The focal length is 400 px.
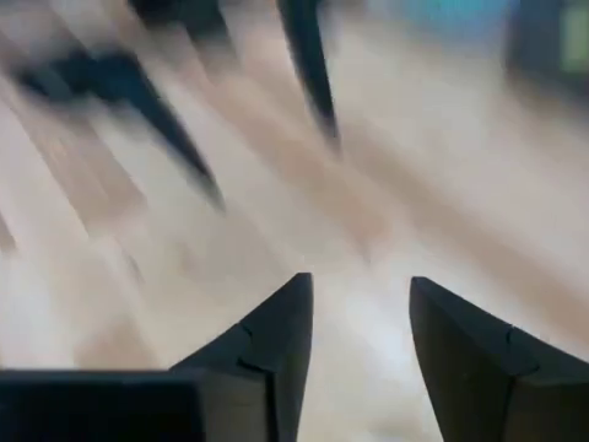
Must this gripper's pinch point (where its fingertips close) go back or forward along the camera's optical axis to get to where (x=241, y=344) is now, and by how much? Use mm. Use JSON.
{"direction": "back", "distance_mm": 41}

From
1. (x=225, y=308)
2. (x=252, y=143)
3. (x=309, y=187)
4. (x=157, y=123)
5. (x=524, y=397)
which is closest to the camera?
(x=524, y=397)

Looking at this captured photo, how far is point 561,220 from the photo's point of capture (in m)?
0.267

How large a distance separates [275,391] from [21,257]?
302 mm

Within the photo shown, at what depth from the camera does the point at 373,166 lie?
12.36 inches

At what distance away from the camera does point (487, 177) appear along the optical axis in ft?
0.970

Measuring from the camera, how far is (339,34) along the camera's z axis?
0.426 metres

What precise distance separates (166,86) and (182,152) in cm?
23.5

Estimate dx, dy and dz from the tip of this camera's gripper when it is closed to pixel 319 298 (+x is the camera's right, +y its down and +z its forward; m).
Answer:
(-0.003, 0.031, 0.146)

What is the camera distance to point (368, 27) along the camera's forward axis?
0.430 m

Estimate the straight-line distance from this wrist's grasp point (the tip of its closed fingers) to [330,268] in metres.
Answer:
0.158

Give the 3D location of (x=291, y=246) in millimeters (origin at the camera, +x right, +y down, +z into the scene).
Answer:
(-2, 17, 279)

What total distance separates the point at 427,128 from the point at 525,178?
88mm

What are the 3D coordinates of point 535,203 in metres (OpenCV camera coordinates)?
(0.176, -0.013, 0.278)

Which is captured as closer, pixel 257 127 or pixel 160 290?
pixel 160 290

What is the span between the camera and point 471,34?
1.163 ft

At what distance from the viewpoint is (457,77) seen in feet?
1.204

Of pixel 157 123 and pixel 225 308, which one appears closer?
pixel 157 123

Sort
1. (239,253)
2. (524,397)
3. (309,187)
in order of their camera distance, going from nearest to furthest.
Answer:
(524,397) < (239,253) < (309,187)

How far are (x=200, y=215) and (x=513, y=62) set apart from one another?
291 mm

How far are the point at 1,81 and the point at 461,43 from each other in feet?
1.511

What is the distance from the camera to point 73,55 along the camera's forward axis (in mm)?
187

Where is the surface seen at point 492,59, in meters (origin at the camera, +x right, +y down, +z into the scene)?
(0.195, -0.159, 0.379)

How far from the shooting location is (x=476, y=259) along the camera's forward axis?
257mm

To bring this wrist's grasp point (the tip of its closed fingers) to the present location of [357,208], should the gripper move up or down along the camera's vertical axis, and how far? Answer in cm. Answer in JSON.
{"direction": "up", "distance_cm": 2.8}

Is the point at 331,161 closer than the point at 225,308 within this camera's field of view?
No

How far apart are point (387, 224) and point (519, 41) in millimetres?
196
